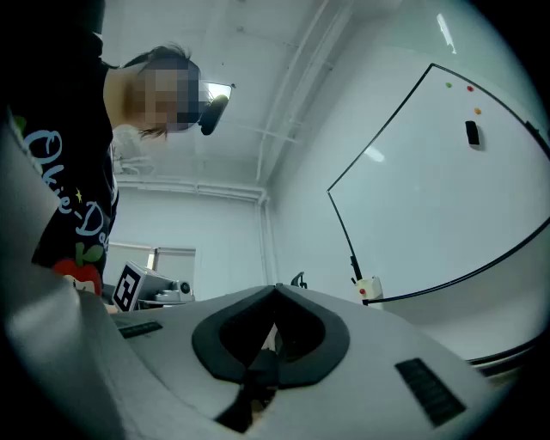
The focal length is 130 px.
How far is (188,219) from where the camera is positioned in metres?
1.85

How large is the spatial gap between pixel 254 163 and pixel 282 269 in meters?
2.09

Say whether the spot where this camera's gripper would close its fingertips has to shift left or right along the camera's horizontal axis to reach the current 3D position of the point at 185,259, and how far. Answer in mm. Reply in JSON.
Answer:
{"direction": "left", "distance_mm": 1298}

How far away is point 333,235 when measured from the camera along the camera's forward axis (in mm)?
1207

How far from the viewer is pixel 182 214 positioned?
1.85 metres

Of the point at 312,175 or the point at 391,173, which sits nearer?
the point at 391,173

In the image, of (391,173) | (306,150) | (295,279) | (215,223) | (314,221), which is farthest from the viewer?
(215,223)

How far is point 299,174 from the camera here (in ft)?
6.01

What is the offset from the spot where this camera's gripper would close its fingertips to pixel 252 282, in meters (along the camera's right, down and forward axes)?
(-0.338, 0.876, 1.642)

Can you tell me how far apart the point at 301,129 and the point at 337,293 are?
2282mm

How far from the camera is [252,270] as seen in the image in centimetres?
183.6

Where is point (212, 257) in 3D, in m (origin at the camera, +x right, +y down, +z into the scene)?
(-0.917, 0.567, 1.725)

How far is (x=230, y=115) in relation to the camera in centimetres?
163.4

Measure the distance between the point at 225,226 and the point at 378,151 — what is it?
208.8 centimetres

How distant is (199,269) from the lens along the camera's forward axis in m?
1.57

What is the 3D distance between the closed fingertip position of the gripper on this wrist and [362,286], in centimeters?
74.0

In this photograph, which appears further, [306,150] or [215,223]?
[215,223]

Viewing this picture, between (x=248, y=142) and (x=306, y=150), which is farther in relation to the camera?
(x=248, y=142)

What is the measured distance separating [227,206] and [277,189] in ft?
3.30

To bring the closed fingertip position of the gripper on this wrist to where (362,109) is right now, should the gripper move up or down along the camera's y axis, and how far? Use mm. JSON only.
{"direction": "up", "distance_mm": 1058}

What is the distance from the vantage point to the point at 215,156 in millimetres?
2205

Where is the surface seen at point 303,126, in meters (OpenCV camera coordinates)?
(0.432, -1.428, 1.751)

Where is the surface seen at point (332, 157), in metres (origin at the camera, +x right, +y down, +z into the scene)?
(0.606, -0.655, 1.261)

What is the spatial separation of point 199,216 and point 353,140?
230.0cm

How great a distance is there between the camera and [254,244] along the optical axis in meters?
2.05

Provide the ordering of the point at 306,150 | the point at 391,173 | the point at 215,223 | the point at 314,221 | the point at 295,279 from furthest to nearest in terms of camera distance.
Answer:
the point at 215,223 > the point at 306,150 > the point at 314,221 > the point at 295,279 > the point at 391,173

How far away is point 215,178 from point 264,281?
1983 mm
